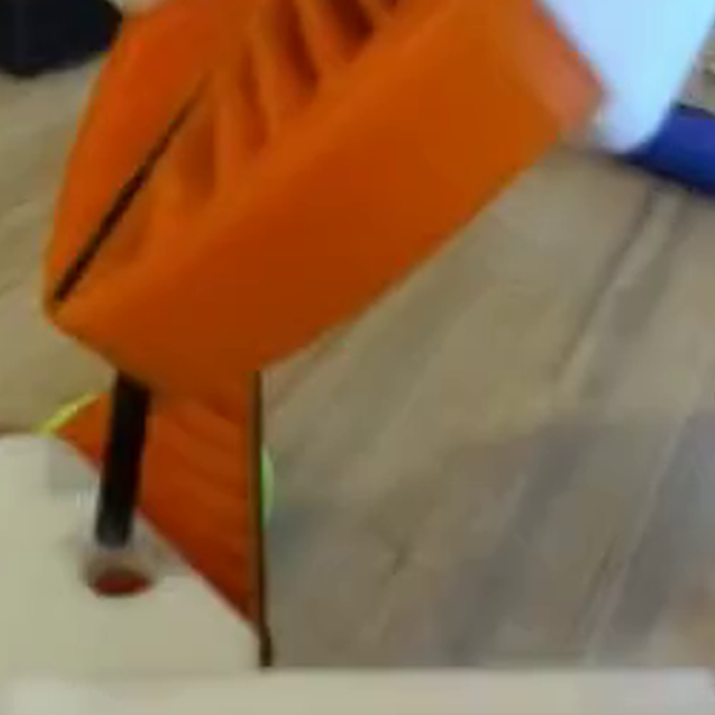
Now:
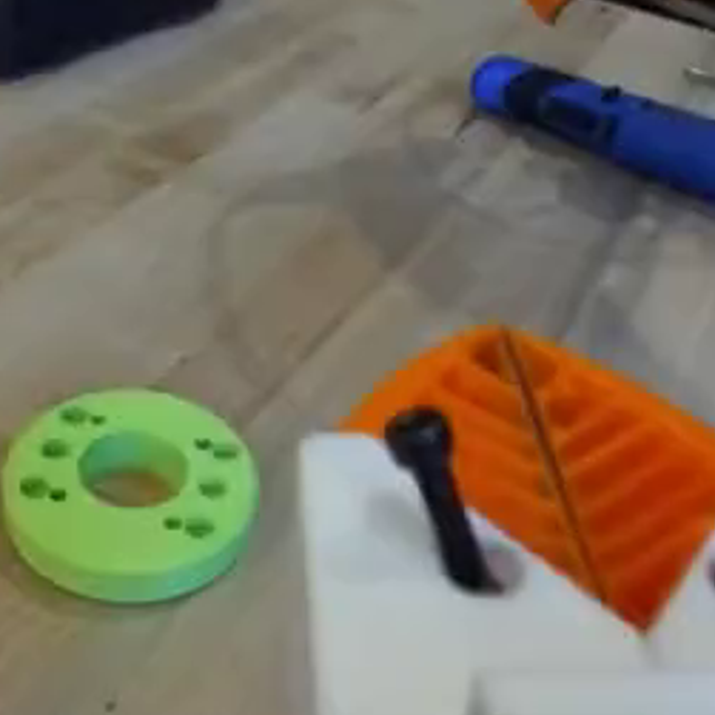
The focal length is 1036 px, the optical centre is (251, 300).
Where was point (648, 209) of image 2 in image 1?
[666, 210]
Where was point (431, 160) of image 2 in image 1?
hidden
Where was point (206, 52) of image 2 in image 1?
hidden
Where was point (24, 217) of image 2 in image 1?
[42, 215]
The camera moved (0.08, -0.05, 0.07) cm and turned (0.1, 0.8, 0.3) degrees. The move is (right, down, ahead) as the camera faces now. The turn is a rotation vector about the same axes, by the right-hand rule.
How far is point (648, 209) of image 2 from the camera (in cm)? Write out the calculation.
In image 1: (666, 210)
Lens distortion: small
Corrected for the turn = (666, 210) rotated by (-0.1, -0.8, -0.3) degrees = (649, 210)
Shift in x = 649 - 648 = 1 px, too small to triangulate
Estimated depth ≈ 61.5 cm
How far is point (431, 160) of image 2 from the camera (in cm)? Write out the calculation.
In image 1: hidden, so can't triangulate
Estimated depth ≈ 63.3 cm
